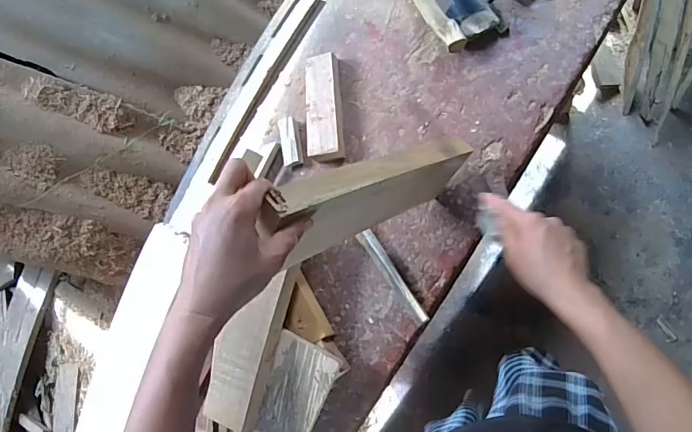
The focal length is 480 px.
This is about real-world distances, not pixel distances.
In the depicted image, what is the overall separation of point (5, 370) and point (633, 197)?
7.937ft

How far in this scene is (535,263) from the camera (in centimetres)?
43.4

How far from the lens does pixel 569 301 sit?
395 millimetres

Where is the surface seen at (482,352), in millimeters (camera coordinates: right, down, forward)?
(402, 395, 1312)

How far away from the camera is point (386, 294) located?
69.5cm

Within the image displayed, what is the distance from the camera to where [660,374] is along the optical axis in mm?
313

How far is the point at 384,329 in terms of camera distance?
689mm

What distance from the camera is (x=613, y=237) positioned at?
115.0cm

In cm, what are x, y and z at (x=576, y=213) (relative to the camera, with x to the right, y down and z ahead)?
(62.7, -2.8, 120.2)

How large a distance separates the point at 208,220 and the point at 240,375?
0.361 meters

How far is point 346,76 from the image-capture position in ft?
2.541

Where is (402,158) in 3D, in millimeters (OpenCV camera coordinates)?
(62, -65, 528)

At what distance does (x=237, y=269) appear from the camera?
34.4cm

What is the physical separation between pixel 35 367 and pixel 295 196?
1887 millimetres

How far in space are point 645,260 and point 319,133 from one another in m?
0.960

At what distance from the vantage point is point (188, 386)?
1.040 ft
